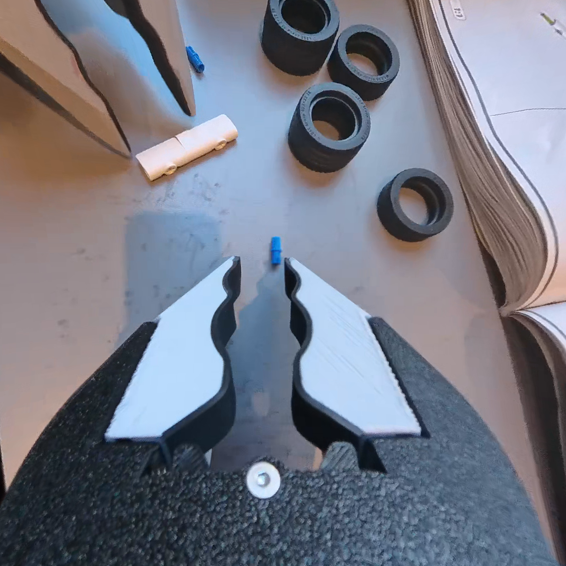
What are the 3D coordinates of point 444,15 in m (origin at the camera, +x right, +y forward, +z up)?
(0.108, 0.213, 0.180)

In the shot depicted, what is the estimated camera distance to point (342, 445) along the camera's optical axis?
6.0 centimetres

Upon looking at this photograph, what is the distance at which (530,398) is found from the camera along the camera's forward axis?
0.615ft

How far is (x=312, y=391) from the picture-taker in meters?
0.072

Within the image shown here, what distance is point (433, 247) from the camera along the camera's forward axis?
0.631ft

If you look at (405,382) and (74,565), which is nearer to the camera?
(74,565)

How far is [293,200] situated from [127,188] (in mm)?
91

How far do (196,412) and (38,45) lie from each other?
14.5 centimetres

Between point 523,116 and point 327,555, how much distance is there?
0.253 meters

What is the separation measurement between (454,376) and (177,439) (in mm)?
171

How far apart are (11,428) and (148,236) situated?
10.6cm

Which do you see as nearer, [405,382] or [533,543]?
[533,543]

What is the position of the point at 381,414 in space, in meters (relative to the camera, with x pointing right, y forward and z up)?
(0.022, 0.068, -0.030)

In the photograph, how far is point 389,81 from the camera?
0.627 ft

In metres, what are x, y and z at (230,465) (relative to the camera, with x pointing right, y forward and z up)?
(-0.026, 0.139, -0.089)

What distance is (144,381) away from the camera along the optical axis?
0.234ft

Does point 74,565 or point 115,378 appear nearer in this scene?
point 74,565

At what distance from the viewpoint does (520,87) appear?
0.204 meters

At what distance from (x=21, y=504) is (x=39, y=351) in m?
0.106

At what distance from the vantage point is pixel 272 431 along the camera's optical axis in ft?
0.484

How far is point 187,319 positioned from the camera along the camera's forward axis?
94mm
